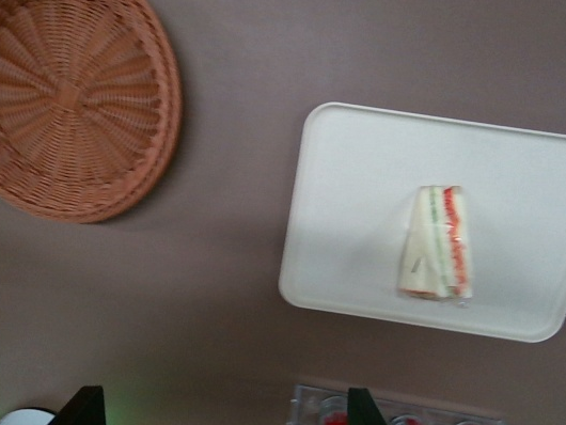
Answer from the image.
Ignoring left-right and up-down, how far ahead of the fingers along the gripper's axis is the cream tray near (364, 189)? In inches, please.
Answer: Something like 14.7 in.
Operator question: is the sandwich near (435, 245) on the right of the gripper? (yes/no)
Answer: yes
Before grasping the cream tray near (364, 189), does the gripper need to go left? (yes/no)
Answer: no
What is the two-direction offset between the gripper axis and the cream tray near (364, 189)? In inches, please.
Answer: Shift 5.7 in right and 3.1 in up.
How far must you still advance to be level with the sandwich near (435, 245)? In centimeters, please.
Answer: Approx. 31.5 cm.
